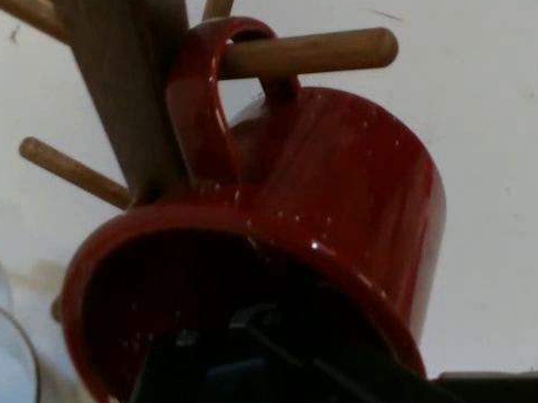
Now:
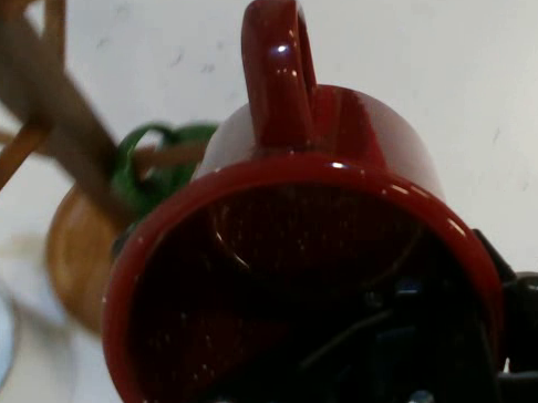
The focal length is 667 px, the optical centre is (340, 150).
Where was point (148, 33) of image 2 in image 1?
hidden
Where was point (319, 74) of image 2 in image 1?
hidden
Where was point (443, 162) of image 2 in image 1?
[528, 276]
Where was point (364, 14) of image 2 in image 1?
[462, 91]
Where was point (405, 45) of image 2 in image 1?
[502, 134]
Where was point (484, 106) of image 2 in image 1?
out of view
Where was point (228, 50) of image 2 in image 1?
hidden
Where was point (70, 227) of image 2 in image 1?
hidden
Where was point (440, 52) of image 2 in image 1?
out of view
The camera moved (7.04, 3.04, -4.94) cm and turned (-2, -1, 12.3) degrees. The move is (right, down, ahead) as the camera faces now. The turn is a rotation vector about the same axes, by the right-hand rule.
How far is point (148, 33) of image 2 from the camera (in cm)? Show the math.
Match in image 1: hidden, so can't triangulate
Estimated depth ~ 57.0 cm
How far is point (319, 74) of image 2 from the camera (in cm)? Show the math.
Match in image 1: hidden, so can't triangulate
Estimated depth ~ 54.2 cm
